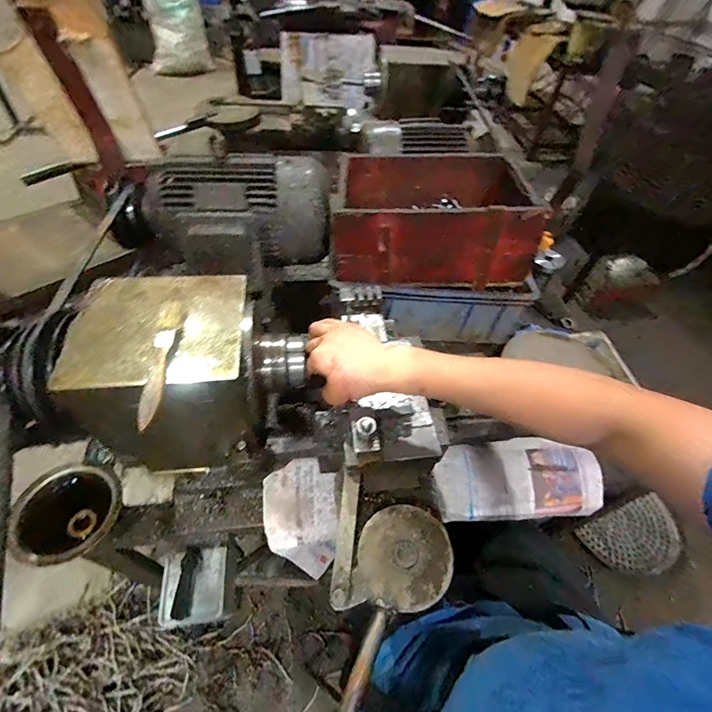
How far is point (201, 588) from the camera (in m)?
0.549
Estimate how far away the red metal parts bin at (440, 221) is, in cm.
72.7
